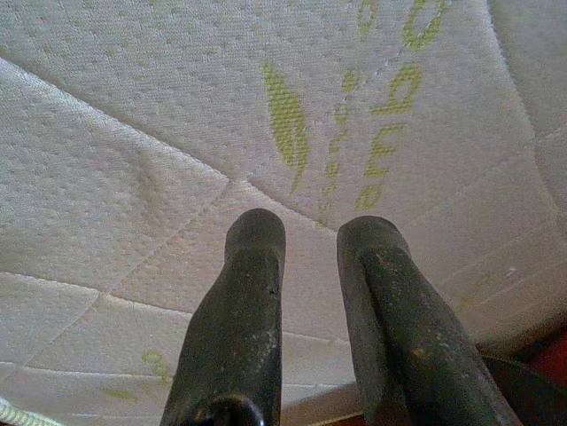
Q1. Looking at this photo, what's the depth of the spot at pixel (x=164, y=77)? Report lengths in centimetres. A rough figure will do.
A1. 11 centimetres from the camera.

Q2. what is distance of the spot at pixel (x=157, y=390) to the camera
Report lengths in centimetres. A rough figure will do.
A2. Somewhere near 33 centimetres.

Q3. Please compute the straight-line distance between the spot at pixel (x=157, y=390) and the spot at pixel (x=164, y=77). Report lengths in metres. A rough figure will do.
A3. Around 0.31 metres.

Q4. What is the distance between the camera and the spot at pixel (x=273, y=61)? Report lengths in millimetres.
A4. The depth is 117 millimetres.

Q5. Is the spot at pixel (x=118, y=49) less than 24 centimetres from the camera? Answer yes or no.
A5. yes

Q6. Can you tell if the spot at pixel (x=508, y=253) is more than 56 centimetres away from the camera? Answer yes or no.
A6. no

